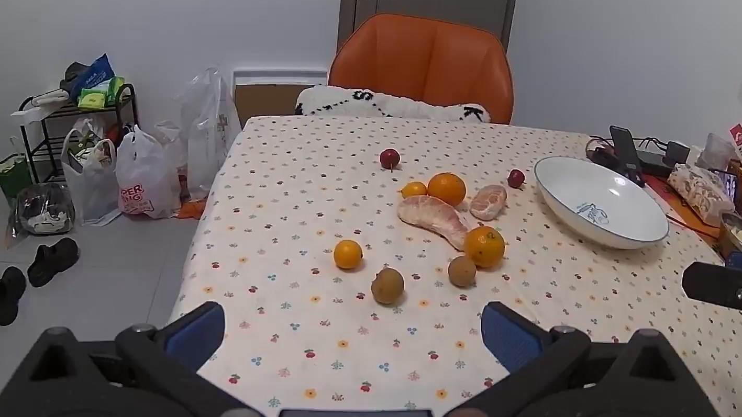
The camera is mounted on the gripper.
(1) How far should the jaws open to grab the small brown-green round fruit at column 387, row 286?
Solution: 0.028m
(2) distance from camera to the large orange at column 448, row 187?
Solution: 0.424m
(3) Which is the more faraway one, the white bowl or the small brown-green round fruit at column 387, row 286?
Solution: the white bowl
